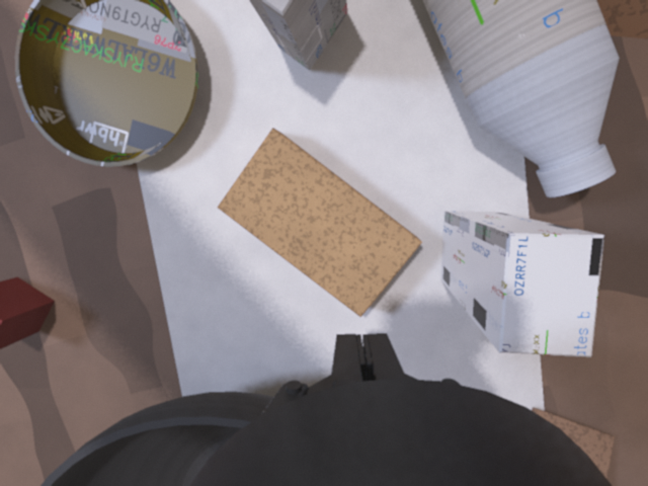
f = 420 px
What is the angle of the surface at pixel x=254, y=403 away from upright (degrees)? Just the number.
9
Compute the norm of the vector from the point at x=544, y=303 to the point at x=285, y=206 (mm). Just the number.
134
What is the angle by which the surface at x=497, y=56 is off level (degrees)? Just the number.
40
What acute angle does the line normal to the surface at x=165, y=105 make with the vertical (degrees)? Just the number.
0
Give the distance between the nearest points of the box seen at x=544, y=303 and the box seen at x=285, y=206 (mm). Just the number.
14
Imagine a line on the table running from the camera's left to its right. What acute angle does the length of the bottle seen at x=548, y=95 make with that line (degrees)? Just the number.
64
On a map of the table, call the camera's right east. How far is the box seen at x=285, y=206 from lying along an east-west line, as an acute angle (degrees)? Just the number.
37
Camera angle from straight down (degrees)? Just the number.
10
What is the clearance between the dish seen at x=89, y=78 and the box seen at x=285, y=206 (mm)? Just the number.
42
